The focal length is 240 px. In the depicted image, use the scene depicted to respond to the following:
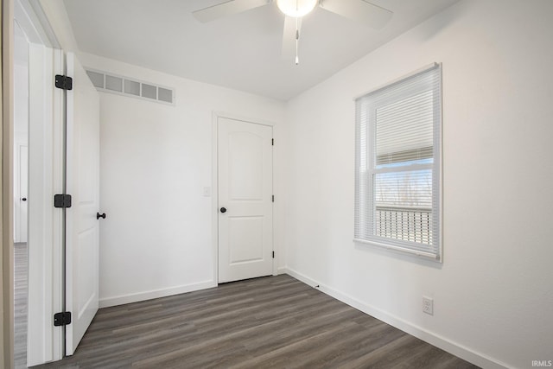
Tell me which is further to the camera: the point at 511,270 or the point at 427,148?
the point at 427,148

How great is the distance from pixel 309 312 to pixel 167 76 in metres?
3.04

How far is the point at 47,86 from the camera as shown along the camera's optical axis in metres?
1.65

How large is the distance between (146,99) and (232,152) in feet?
3.81

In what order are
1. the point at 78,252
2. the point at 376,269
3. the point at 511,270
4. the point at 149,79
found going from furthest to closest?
the point at 149,79 > the point at 376,269 > the point at 78,252 > the point at 511,270

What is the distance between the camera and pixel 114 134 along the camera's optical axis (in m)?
2.59

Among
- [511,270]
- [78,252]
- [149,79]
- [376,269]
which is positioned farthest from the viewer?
[149,79]

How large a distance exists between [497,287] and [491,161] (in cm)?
82

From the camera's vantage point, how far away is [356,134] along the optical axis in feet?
8.41

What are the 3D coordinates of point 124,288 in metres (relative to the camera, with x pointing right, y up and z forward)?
(-1.62, -1.11, 2.61)

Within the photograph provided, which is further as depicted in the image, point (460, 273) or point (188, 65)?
point (188, 65)

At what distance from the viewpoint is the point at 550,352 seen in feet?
4.50

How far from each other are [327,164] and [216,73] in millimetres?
1691

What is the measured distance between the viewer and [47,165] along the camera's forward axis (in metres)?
1.65

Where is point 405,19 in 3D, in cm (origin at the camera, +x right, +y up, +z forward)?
(103, 132, 196)

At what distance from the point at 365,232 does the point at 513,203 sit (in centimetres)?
116

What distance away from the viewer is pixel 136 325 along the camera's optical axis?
2.18 metres

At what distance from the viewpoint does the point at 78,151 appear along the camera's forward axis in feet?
6.04

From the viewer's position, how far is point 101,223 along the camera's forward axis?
2520 millimetres

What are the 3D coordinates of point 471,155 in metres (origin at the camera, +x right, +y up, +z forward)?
(1.36, 0.20, 1.71)

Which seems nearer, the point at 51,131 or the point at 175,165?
the point at 51,131

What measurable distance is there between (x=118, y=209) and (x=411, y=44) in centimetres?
322

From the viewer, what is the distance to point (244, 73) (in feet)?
9.42
